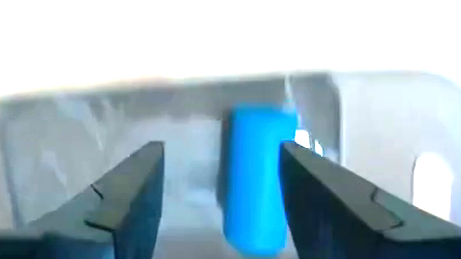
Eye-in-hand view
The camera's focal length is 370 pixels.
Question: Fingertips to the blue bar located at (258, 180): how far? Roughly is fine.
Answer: ~3 inches

